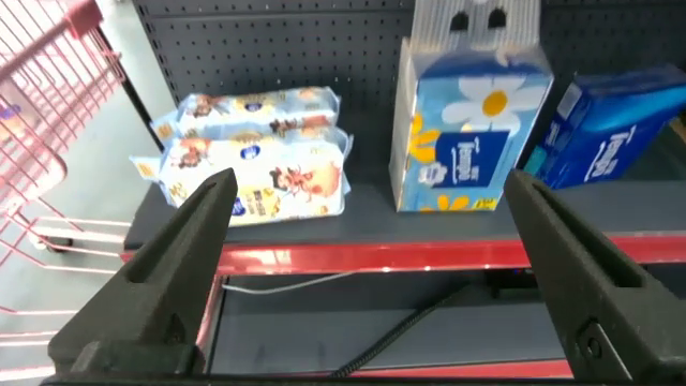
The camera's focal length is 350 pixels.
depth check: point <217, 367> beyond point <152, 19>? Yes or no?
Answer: Yes
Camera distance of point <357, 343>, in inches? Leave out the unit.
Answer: 29.9
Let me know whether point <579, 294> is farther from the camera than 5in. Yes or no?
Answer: No
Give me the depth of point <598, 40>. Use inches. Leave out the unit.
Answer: 21.8
